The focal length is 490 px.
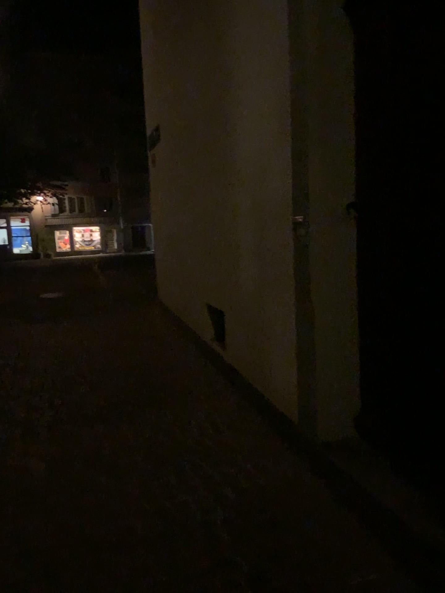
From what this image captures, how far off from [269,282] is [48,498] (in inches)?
70.3

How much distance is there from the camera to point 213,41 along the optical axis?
3900mm

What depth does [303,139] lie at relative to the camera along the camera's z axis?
2531 millimetres

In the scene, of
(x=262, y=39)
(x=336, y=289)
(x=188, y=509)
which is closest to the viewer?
(x=188, y=509)

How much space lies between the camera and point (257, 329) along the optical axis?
11.4 feet

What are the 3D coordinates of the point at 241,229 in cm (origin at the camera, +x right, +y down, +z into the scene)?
(15, -45, 366)

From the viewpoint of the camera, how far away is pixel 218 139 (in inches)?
159

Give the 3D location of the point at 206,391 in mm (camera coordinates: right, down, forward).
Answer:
(-123, 824, 4000)

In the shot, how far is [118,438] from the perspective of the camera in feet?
10.7

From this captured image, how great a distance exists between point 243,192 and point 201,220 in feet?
3.84

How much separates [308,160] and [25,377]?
3.43m

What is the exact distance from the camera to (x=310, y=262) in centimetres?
263

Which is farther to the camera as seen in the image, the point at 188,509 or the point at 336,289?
the point at 336,289

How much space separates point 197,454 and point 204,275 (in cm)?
208

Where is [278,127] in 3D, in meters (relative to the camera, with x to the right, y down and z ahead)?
(0.32, -0.93, 2.83)

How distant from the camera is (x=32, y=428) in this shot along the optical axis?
3.48 m

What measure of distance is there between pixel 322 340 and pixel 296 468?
0.74 metres

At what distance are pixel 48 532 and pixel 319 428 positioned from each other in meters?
1.49

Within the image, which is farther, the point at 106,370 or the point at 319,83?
the point at 106,370

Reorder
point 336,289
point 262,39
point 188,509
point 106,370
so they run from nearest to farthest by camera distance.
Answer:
point 188,509
point 336,289
point 262,39
point 106,370

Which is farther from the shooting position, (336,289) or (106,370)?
(106,370)

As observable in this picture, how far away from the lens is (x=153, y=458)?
2.97 metres

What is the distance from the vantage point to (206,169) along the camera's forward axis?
441 cm
